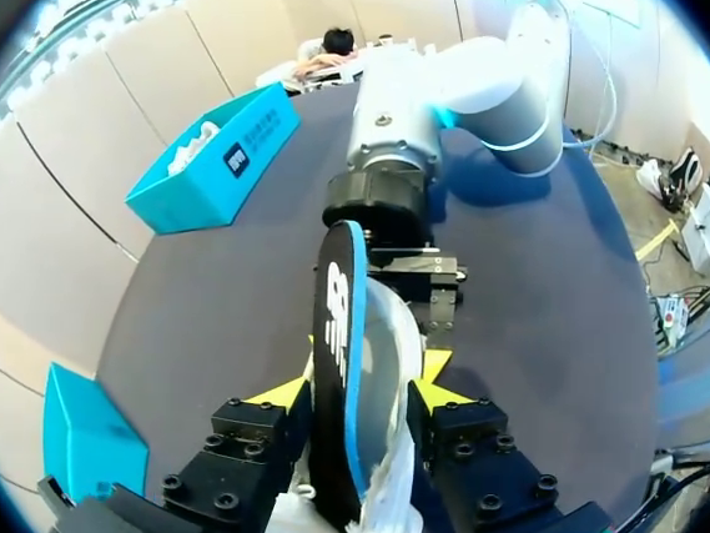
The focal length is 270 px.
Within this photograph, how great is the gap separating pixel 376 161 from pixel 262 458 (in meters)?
0.225

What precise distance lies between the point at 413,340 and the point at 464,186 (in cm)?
27.4

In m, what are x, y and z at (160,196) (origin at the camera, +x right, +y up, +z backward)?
(-0.368, 0.137, -0.387)

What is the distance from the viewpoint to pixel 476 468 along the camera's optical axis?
51 millimetres

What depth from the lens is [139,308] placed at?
40.4cm

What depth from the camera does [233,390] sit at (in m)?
0.260

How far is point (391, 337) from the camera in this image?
5.47 inches

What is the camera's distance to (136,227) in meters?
1.258

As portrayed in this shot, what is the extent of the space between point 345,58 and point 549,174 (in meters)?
1.440

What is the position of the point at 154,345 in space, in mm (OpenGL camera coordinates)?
(-341, -127, -336)

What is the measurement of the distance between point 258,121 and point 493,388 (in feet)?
1.947

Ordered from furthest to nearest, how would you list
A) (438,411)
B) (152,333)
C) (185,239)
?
1. (185,239)
2. (152,333)
3. (438,411)

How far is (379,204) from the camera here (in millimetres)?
158

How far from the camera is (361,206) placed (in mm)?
161

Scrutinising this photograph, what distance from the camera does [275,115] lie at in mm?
516

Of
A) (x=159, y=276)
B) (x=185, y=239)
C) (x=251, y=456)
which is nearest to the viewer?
(x=251, y=456)

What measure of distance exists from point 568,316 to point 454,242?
155mm

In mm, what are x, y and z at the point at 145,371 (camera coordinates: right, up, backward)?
(-353, -169, -311)

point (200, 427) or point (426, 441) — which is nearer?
point (426, 441)

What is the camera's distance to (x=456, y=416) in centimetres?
7.4

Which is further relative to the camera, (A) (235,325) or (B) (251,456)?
(A) (235,325)

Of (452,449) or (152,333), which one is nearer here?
(452,449)

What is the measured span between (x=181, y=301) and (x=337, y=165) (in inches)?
14.01
